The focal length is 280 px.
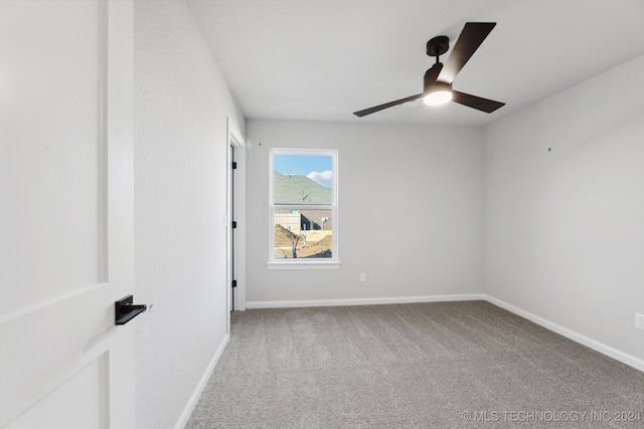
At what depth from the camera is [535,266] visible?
3262 mm

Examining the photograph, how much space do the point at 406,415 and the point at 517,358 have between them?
1379 millimetres

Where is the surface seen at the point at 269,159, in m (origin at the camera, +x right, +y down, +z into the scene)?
(-0.72, -0.75, 3.77)

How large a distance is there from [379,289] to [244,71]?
3166 millimetres

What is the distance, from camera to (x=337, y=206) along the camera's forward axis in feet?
12.8

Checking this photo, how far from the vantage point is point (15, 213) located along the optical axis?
1.75ft

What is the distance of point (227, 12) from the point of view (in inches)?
69.5

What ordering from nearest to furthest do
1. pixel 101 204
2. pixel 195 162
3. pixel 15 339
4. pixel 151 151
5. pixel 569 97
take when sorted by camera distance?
pixel 15 339 → pixel 101 204 → pixel 151 151 → pixel 195 162 → pixel 569 97

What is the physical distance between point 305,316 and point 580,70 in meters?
3.74

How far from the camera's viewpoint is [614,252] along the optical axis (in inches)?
97.7

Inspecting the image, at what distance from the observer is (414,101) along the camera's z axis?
8.05 feet

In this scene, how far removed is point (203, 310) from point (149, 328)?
0.81 m

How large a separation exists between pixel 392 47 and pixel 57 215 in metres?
2.31

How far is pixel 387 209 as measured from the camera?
3.96m

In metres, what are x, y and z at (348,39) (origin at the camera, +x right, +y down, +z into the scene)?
(0.20, -1.29, 2.05)

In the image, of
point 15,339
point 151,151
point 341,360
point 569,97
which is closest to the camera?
point 15,339

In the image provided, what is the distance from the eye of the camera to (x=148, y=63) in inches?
50.1

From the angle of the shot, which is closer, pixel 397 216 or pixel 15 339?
pixel 15 339

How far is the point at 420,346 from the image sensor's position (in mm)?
2680

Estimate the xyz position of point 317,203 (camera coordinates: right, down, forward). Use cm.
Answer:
(-6, -16, 394)

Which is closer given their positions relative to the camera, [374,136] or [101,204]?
[101,204]

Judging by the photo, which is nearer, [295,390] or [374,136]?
[295,390]

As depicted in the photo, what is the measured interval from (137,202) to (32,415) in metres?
0.79
